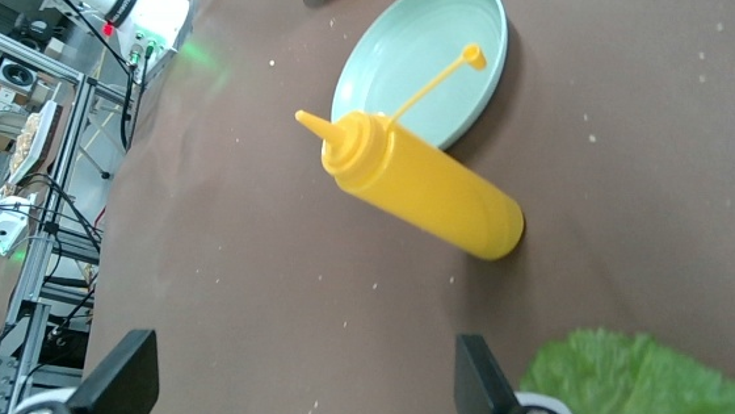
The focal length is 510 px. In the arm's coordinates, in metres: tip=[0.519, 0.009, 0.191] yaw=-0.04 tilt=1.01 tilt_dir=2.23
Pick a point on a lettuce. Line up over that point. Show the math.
Lettuce: at (617, 380)
Going straight down, the gripper lands at: (569, 401)
Offset right in the image ~ 0.028 m
Offset up in the image ~ 0.007 m
Image right, in the arm's axes = (cos(yaw), sin(yaw)) = (cos(-0.04), sin(-0.04)) = (0.999, -0.040)
Image up, in the arm's axes = (-sin(yaw), cos(yaw)) = (0.040, 0.999)
Move = offset right * image right + offset up * image up = 0.028 * (0.999, -0.040) + 0.007 * (0.040, 0.999) = (0.028, 0.006) m
Goal = tip + move = (0.519, 0.009) + (0.028, 0.006) = (0.547, 0.015) m
Distance to move = sqrt(0.028**2 + 0.006**2) = 0.029 m
Lined up before the move (within 0.02 m)? 0.029 >= 0.02, so no
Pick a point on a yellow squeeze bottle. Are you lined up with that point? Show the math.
Yellow squeeze bottle: at (377, 161)
Going straight down, the gripper lands at: (569, 401)
Offset right in the image ~ -0.016 m
Offset up in the image ~ 0.105 m
Image right, in the arm's axes = (cos(yaw), sin(yaw)) = (cos(-0.04), sin(-0.04)) = (0.999, -0.040)
Image up, in the arm's axes = (-sin(yaw), cos(yaw)) = (0.040, 0.999)
Move = offset right * image right + offset up * image up = -0.016 * (0.999, -0.040) + 0.105 * (0.040, 0.999) = (-0.012, 0.106) m
Goal = tip + move = (0.519, 0.009) + (-0.012, 0.106) = (0.507, 0.115) m
Distance to move = sqrt((-0.012)**2 + 0.106**2) = 0.107 m
Lined up (within 0.02 m)? 0.107 >= 0.02, so no
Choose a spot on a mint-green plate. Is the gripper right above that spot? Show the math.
Mint-green plate: at (453, 12)
Going straight down, the gripper lands at: (569, 401)
Offset right in the image ~ -0.024 m
Offset up in the image ~ 0.337 m
Image right, in the arm's axes = (cos(yaw), sin(yaw)) = (cos(-0.04), sin(-0.04)) = (0.999, -0.040)
Image up, in the arm's axes = (-sin(yaw), cos(yaw)) = (0.040, 0.999)
Move = offset right * image right + offset up * image up = -0.024 * (0.999, -0.040) + 0.337 * (0.040, 0.999) = (-0.010, 0.338) m
Goal = tip + move = (0.519, 0.009) + (-0.010, 0.338) = (0.509, 0.347) m
Distance to move = sqrt((-0.010)**2 + 0.338**2) = 0.338 m
Lined up (within 0.02 m)? 0.338 >= 0.02, so no
